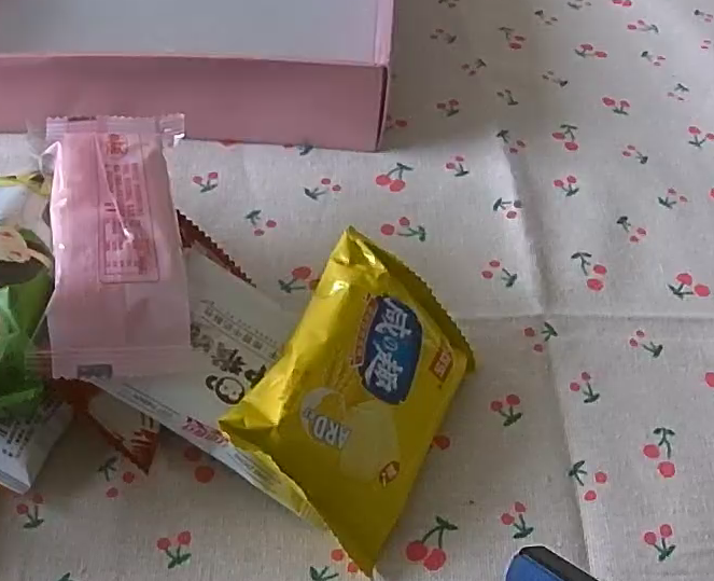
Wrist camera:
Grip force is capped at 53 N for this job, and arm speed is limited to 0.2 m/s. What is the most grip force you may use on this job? 53 N
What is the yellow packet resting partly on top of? The yellow packet is resting partly on a white packet with dark printing.
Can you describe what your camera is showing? Several wrapped packets lie in a pile on a pale cherry-print cloth, with a pink box behind them and the tip of a blue and black object at the bottom edge.
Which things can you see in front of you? Yellow, pink, white and green packets, a pink box, a patterned cloth, part of a blue and black object
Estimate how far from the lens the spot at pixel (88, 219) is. 22.5 centimeters
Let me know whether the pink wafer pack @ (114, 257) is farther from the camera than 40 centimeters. no
